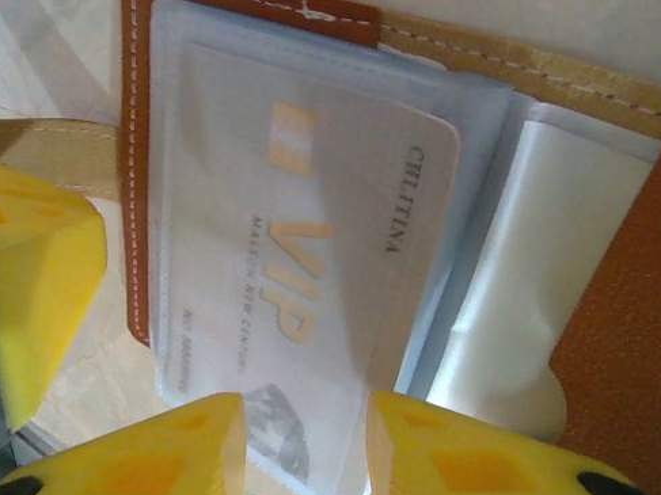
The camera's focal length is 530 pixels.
**Question:** Could you estimate how far the surface at (591, 8) is from the camera? Answer in a sentence.
**Answer:** From where the picture was taken, the surface at (591, 8) is about 71 mm away.

**Question:** What's the length of the vector from the surface at (194, 267) to the surface at (539, 213)? Answer in a sentence.
**Answer:** Taking depth into account, the surface at (194, 267) and the surface at (539, 213) are 70 mm apart.

**Question:** Quick one: depth of the surface at (106, 49)? Answer in a sentence.
**Answer:** Relative to the camera, the surface at (106, 49) sits at a depth of 120 mm.

**Question:** Which is the more distant of the surface at (194, 267) and the surface at (473, 247)? Answer in a sentence.
**Answer:** Given the surface at (194, 267) and the surface at (473, 247), the farther one from the lens is the surface at (194, 267).

**Question:** depth of the surface at (364, 290)
Answer in a sentence.
**Answer:** The surface at (364, 290) appears at a camera distance of 93 mm.

